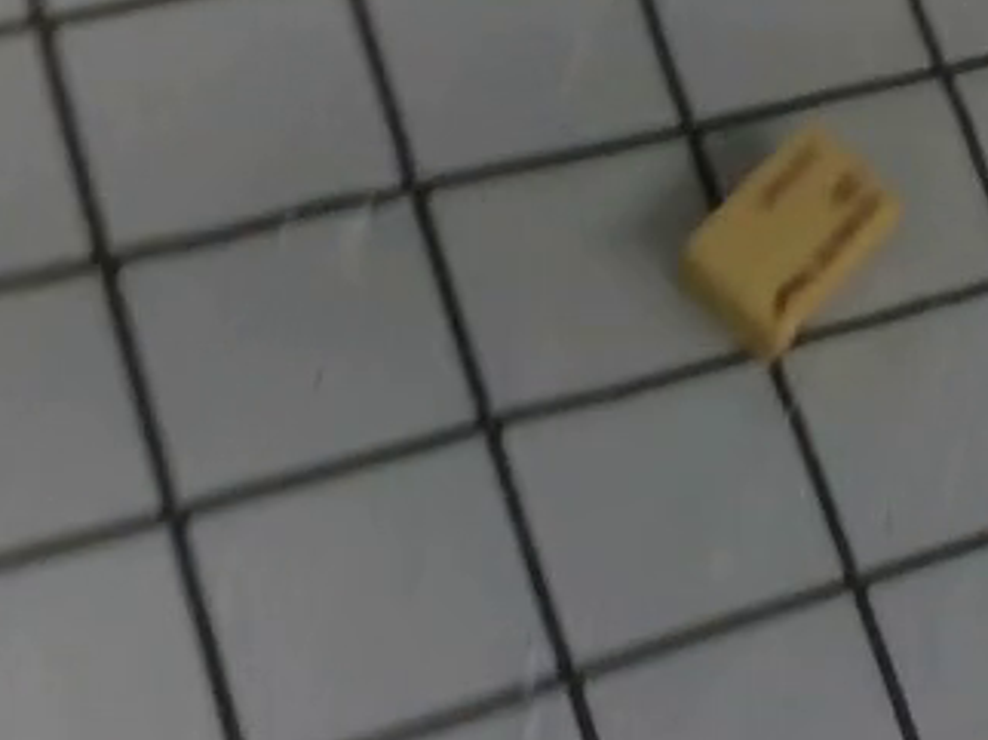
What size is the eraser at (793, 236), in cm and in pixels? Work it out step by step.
Real size ≈ 3.8 cm
Endpoints: (715, 315), (865, 165)
Size in the image = √((865 − 715)² + (315 − 165)²) = 212 px
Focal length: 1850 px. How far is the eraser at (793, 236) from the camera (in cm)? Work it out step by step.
Depth = focal length × real size ÷ size in the image = 1850 × 3.8 ÷ 212 = 33.2 cm
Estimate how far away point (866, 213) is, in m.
0.321
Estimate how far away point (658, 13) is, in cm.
33.6
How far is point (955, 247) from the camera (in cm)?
33.4
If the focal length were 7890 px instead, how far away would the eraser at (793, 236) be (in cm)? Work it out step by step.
Depth = focal length × real size ÷ size in the image = 7890 × 3.8 ÷ 212 = 141.4 cm
